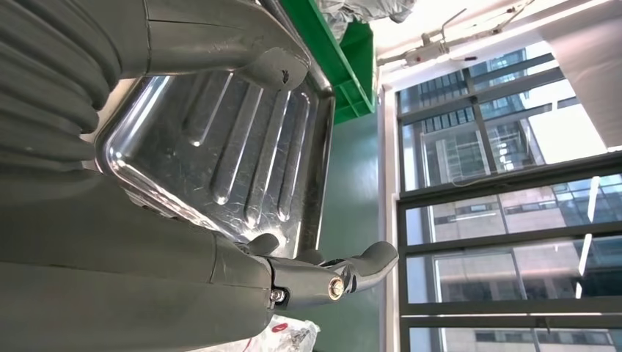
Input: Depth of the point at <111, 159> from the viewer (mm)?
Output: About 177 mm.
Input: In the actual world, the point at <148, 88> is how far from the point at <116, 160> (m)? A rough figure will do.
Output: Best guess: 0.06 m.
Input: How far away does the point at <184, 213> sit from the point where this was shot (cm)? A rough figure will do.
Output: 21 cm.
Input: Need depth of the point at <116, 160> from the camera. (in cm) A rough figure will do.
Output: Depth: 18 cm.
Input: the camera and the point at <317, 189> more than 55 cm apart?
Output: nope
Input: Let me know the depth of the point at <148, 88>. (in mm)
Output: Somewhere near 204 mm.
